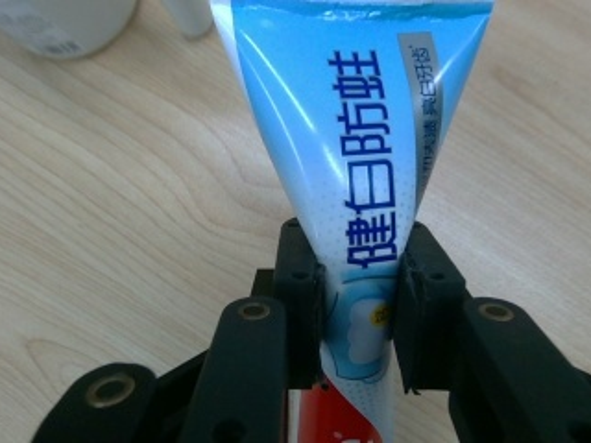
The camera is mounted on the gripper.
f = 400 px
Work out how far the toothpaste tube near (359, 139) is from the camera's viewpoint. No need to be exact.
73 mm or so.
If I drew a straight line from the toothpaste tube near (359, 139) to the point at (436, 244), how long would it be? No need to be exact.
~31 mm
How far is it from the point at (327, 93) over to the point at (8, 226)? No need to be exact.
Roughly 191 mm in a straight line.
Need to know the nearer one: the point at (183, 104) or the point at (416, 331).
The point at (416, 331) is nearer.
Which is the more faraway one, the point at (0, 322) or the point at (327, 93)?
The point at (0, 322), I'd say.
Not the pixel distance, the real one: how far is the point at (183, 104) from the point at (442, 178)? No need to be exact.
~127 mm
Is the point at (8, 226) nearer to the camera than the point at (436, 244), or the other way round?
The nearer one is the point at (436, 244).
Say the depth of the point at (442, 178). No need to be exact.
Roughly 182 mm.
